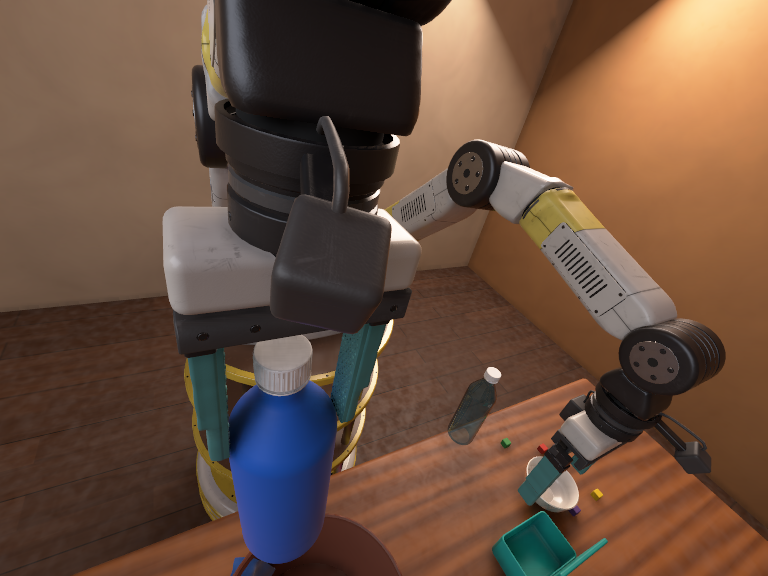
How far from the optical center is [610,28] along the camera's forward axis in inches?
82.37

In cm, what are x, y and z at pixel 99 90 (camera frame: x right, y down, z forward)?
(-122.5, -85.1, 150.8)

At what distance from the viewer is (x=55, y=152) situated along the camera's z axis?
61.42 inches

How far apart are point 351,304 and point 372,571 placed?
681mm

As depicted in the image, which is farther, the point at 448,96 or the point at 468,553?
the point at 448,96

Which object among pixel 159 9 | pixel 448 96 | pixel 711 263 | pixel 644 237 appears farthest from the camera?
pixel 448 96

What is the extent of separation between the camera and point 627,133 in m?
2.07

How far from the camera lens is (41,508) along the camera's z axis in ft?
3.95

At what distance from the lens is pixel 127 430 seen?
1.48 meters

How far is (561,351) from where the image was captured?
256.5cm

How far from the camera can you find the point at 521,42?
89.34 inches

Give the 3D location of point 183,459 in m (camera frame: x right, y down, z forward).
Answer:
(-0.818, 0.699, 1.427)

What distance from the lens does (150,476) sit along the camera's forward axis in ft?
4.44

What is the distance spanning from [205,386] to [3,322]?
2448 mm

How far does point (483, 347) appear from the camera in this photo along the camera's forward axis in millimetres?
2416

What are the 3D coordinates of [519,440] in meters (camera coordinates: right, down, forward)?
(0.367, 0.413, 0.947)

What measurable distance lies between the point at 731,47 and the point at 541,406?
78.29 inches

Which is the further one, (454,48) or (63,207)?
(454,48)

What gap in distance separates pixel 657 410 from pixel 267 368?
0.43 metres

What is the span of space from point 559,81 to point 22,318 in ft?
11.52

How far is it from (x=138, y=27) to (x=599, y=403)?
2.04 m

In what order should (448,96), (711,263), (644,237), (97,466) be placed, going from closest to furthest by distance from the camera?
(97,466) → (711,263) → (644,237) → (448,96)

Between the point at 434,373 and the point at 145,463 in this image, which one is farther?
the point at 434,373
